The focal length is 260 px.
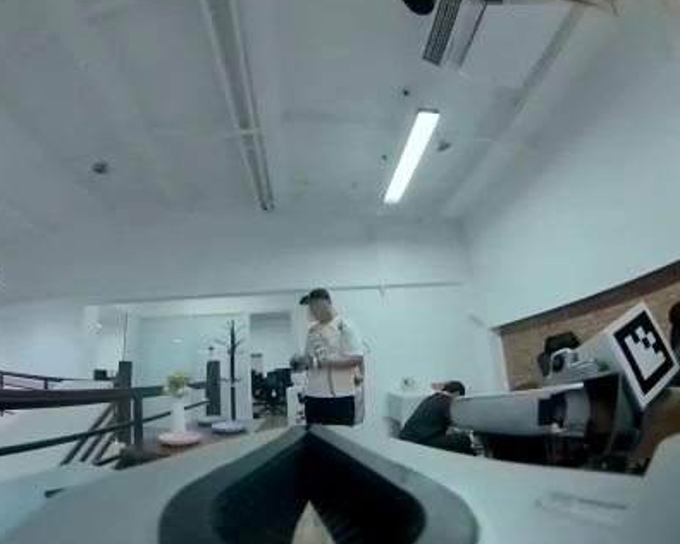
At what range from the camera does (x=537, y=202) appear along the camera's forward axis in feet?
8.707

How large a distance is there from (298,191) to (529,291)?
3.245 m

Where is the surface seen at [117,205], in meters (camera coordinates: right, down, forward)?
(-3.420, -1.148, 3.194)

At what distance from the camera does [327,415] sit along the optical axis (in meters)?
1.835

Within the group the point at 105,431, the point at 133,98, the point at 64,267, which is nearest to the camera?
the point at 105,431

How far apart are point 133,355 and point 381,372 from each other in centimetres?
495.9

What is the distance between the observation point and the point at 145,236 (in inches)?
129.46

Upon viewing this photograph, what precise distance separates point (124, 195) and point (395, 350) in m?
4.472

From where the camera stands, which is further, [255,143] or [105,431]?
[255,143]

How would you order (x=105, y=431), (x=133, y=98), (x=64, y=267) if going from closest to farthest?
(x=105, y=431) → (x=133, y=98) → (x=64, y=267)

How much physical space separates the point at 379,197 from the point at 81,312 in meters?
5.191

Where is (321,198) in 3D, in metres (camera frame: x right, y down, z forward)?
(-0.268, -1.096, 3.839)

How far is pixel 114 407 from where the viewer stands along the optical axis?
93.31 inches

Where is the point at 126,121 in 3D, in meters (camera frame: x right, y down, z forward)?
(-2.201, -1.705, 2.066)

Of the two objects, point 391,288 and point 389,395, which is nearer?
point 389,395

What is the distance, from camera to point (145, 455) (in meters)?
0.846

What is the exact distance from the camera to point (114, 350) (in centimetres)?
392.2

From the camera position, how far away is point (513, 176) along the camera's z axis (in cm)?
298.6

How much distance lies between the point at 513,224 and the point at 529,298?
3.060ft

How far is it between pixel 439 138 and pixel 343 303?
2.205 meters

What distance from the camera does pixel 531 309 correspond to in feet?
9.098

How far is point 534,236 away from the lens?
2738 millimetres
